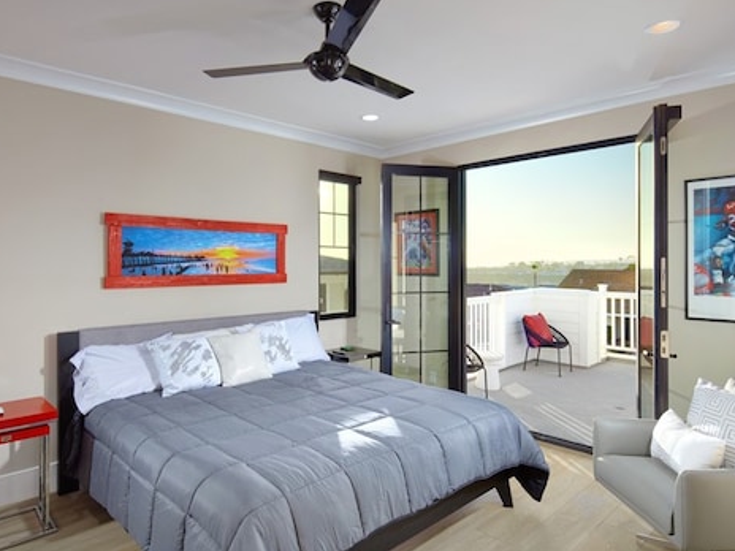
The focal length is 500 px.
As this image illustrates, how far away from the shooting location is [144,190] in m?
3.44

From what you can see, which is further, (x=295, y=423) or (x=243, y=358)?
(x=243, y=358)

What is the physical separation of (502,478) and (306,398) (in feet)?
4.00

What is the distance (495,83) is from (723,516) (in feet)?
8.71

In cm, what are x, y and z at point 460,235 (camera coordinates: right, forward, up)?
(83, 460, 36)

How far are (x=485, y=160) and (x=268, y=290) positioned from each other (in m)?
2.20

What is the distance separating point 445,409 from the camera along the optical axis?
2746 millimetres

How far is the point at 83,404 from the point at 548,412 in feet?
13.4

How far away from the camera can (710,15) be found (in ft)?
8.24

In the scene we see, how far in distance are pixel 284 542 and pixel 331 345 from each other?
122 inches

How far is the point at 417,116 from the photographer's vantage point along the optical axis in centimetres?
408

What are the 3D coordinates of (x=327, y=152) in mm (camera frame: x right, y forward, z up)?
(-391, 4721, 1158)

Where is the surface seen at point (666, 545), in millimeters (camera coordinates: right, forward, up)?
(1484, 2572, -1350)

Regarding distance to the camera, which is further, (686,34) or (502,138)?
(502,138)

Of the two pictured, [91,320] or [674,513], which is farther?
[91,320]

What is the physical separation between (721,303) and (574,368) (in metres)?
3.59

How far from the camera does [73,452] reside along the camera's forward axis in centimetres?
287

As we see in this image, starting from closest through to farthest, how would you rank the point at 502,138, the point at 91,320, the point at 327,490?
the point at 327,490, the point at 91,320, the point at 502,138

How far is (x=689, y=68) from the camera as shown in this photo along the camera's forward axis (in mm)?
3191

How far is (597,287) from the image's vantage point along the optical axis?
22.2 ft

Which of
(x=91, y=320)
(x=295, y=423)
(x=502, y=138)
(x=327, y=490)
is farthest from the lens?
(x=502, y=138)

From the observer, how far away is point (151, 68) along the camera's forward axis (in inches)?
117

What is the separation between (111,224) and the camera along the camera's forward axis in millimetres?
3249
